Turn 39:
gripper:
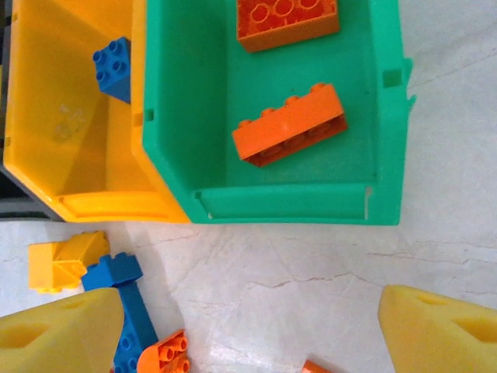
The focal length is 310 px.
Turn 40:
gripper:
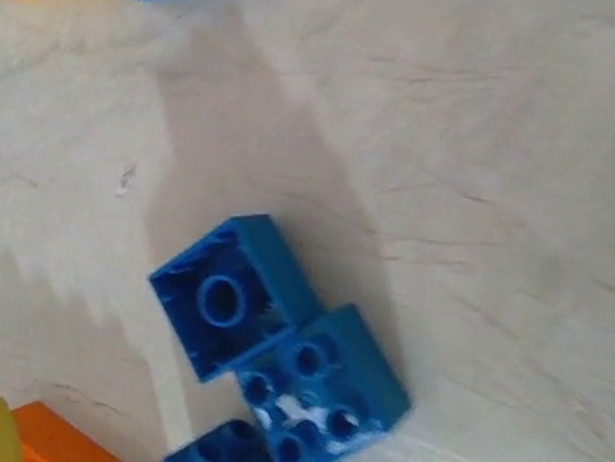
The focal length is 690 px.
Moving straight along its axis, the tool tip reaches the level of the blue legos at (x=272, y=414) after 6 cm.
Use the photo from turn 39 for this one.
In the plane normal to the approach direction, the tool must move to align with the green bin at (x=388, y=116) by 5 cm right and 5 cm up.
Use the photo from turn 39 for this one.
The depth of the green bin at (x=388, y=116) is 11 cm.
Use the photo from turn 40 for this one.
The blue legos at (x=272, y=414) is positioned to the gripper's left.
